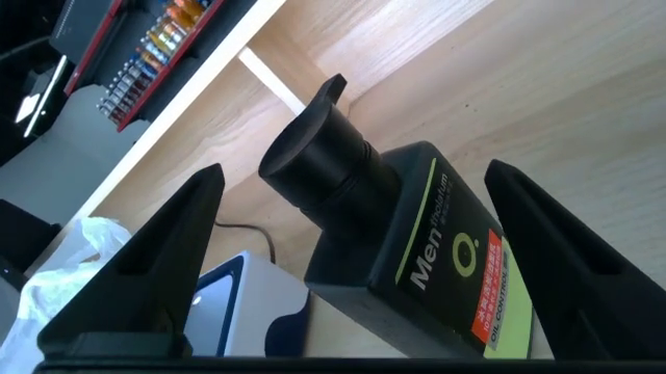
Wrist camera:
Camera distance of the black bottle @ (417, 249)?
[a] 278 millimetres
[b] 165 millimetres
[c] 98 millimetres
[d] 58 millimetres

c

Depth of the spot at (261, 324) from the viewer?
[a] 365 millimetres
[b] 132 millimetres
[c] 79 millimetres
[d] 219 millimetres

d

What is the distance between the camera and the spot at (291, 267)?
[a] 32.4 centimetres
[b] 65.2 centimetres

a

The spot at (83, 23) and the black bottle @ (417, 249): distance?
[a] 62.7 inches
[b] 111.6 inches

b

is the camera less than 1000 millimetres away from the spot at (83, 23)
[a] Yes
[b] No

b

